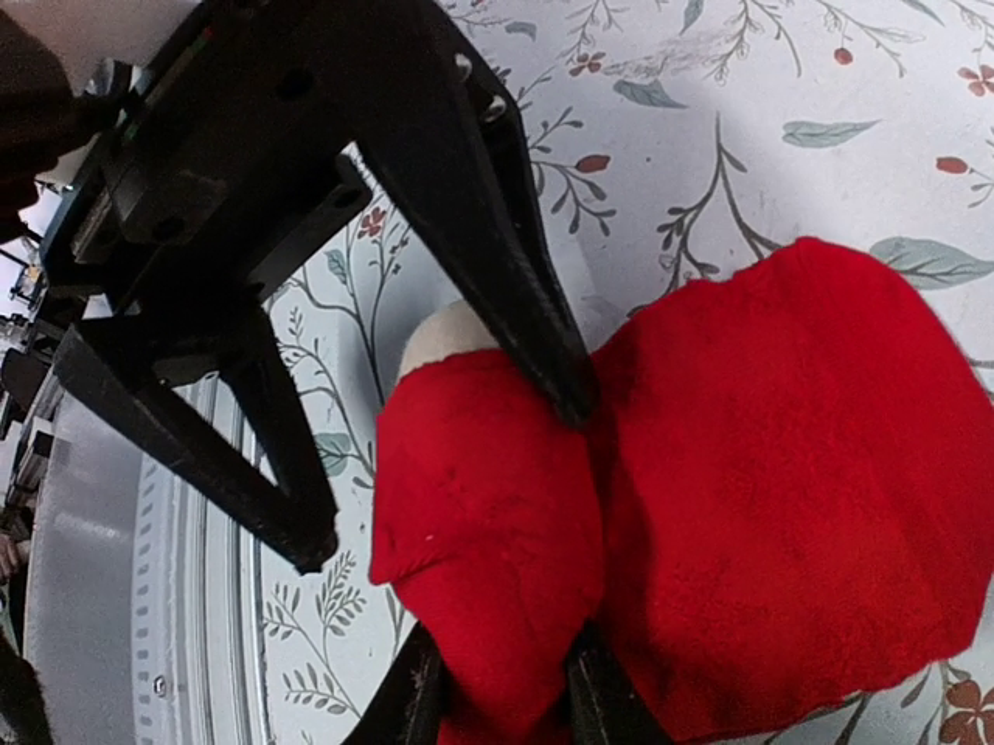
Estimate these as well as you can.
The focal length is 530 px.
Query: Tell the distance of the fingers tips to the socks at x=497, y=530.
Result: Distance is 2.9 centimeters.
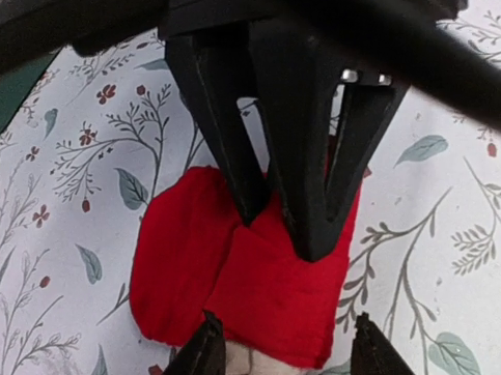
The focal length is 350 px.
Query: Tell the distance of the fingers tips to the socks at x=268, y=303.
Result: Distance is 1.4 centimeters.
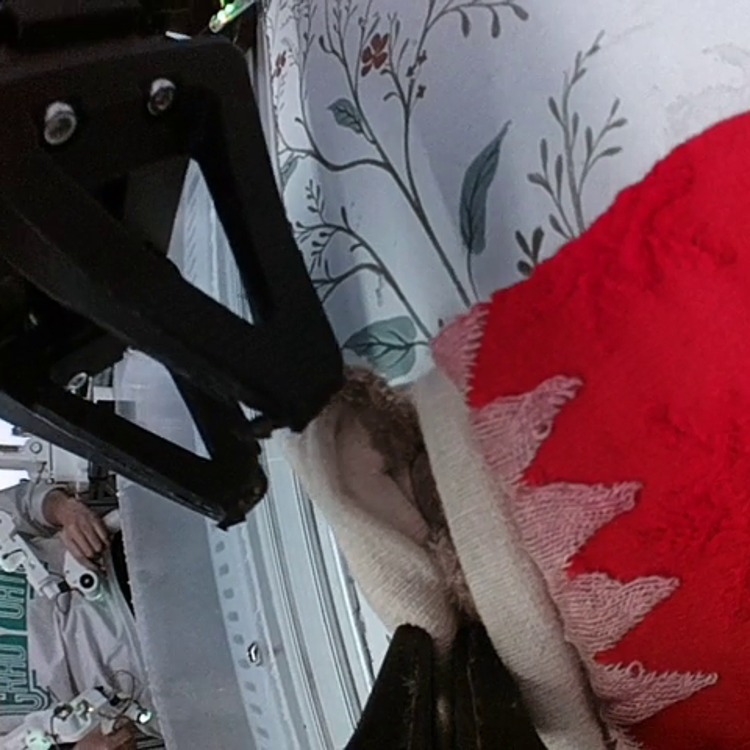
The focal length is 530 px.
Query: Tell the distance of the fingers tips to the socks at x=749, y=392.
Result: Distance is 7.1 centimeters.
